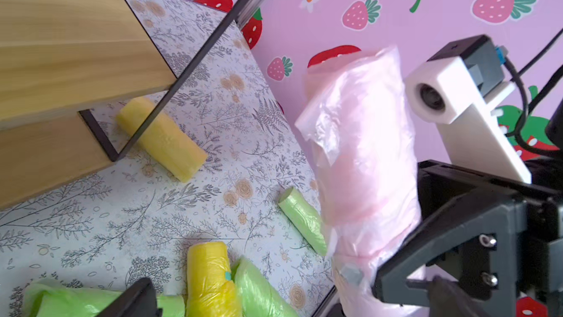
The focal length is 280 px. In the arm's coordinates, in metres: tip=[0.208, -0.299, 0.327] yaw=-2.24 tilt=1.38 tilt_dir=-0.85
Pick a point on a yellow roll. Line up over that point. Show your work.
Yellow roll: at (162, 138)
Spot straight below the gripper: below the image
Offset right in the image ≈ -0.019 m
Offset up in the image ≈ 0.256 m
Image right, in the arm's axes = (cos(yaw), sin(yaw)) = (cos(-2.24), sin(-2.24)) = (-0.620, -0.784)
Image up, in the arm's axes = (-sin(yaw), cos(yaw)) = (0.784, -0.620)
Move = offset right × image right + offset up × image up = -0.019 × (-0.620, -0.784) + 0.256 × (0.784, -0.620) = (0.212, -0.144) m
New position = tip + move = (0.208, -0.299) + (0.212, -0.144) = (0.420, -0.443) m
Length of the move = √(0.212² + (-0.144)²) = 0.256 m
Already lined up (within 0.02 m)? 0.256 ≥ 0.02, so no
